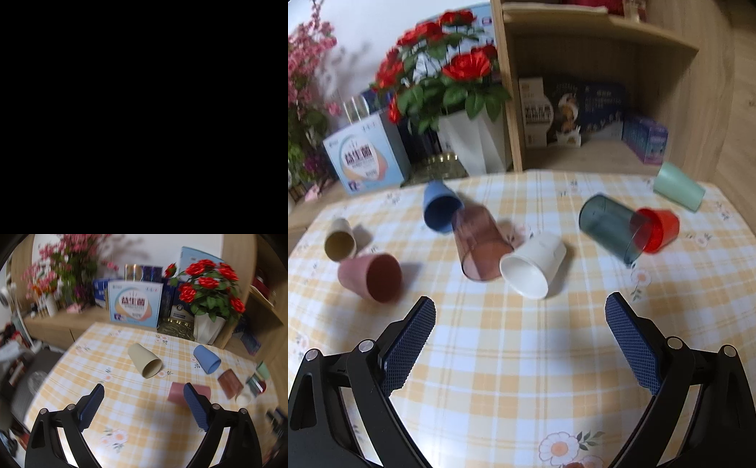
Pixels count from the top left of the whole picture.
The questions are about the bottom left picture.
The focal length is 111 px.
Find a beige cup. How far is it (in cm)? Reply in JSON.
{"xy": [145, 363], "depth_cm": 29.4}
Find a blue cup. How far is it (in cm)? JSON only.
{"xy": [206, 359], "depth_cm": 34.0}
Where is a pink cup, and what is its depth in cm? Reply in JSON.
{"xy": [178, 394], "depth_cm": 24.8}
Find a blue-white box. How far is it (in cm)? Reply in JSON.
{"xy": [135, 302], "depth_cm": 51.8}
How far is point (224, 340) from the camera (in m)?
0.438
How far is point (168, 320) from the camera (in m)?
0.672
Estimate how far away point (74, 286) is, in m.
0.619
